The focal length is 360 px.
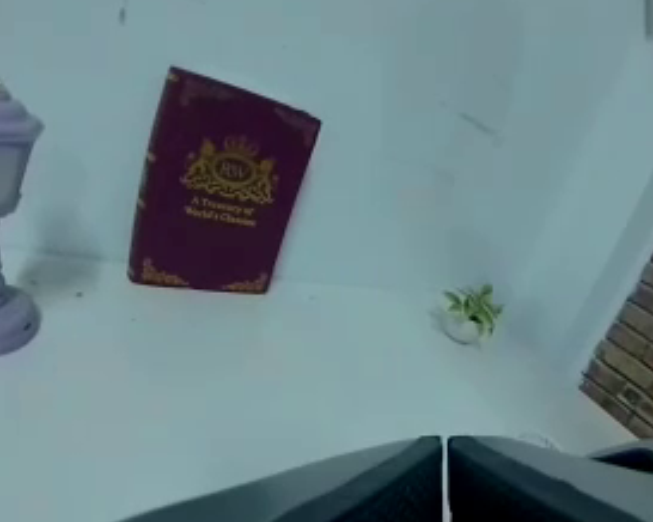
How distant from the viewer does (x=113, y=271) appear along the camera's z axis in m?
0.40

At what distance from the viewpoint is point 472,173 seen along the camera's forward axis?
54.2cm

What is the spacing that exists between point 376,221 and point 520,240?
351mm

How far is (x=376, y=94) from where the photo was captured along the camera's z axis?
1.419ft

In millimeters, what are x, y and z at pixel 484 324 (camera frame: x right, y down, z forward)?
(217, 91, 465)

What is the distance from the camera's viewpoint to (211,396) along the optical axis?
0.986 ft

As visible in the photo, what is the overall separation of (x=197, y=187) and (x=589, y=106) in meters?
0.71

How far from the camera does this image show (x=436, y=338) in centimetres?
49.1

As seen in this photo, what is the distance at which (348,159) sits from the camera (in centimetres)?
46.4

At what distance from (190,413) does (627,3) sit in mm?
960

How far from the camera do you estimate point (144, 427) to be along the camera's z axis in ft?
0.83

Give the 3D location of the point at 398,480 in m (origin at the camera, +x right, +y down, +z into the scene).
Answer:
(0.014, 0.049, 0.073)

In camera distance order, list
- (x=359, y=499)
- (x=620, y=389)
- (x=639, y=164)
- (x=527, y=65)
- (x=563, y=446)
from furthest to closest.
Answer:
1. (x=620, y=389)
2. (x=639, y=164)
3. (x=527, y=65)
4. (x=563, y=446)
5. (x=359, y=499)

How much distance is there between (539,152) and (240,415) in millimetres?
629

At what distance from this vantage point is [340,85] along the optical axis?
0.41 m

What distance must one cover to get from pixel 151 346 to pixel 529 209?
0.66 meters

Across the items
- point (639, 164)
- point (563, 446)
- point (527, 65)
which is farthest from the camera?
point (639, 164)

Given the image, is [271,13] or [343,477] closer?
[343,477]

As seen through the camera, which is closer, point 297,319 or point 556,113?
point 297,319

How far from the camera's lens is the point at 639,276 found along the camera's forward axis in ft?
2.15

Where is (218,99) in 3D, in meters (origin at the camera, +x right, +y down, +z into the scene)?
(-0.108, -0.152, 0.342)

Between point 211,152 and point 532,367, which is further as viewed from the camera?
point 532,367

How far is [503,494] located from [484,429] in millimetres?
327
